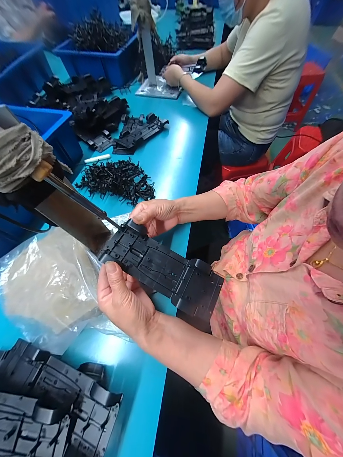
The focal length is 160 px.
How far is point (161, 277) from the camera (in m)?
0.234
